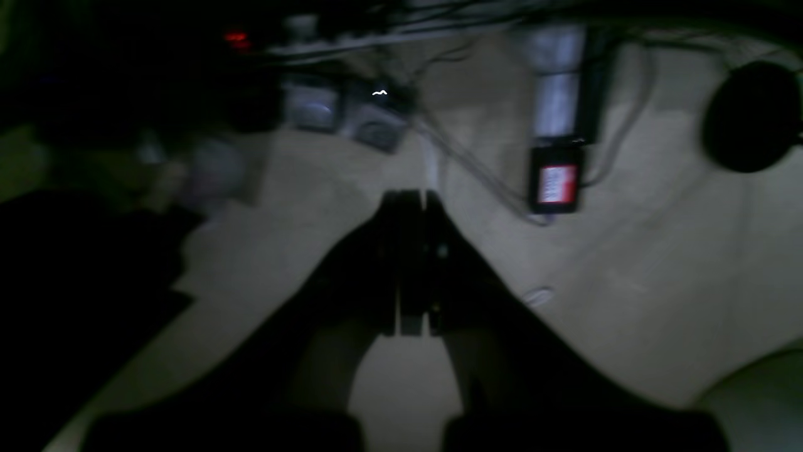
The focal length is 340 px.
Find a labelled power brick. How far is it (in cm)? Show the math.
Pixel: (554, 182)
Edges: (553, 213), (558, 146)
Size in pixels = √((558 − 553)² + (213 − 146)²) = 67 px
Real size ≈ 13.1 cm
Distance = focal length × real size / size in pixels = 340 × 13.1 / 67 = 66.5 cm
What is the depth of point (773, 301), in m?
0.82
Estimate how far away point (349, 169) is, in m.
0.74
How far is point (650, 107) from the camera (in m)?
0.64
